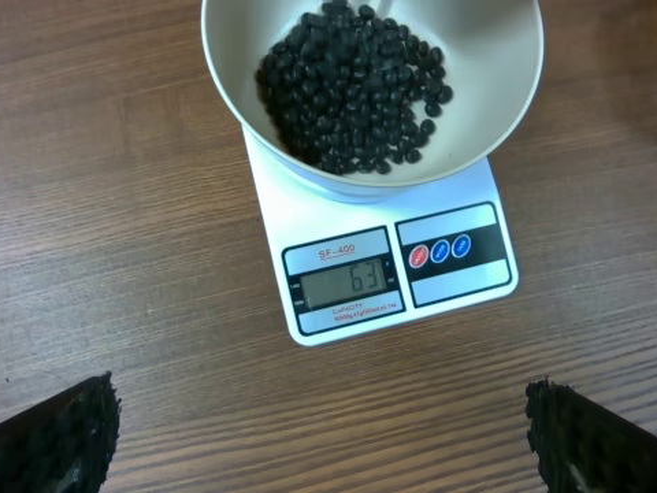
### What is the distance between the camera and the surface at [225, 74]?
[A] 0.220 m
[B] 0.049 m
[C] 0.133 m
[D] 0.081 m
[A] 0.220 m

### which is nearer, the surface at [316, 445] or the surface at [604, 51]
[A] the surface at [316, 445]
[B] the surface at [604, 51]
[A] the surface at [316, 445]

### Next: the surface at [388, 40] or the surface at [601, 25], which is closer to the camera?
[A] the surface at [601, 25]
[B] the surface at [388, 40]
[B] the surface at [388, 40]

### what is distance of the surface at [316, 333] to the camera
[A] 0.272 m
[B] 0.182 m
[A] 0.272 m

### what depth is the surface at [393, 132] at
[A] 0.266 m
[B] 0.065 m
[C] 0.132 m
[A] 0.266 m

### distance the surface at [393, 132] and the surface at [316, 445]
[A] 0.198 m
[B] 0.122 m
[A] 0.198 m

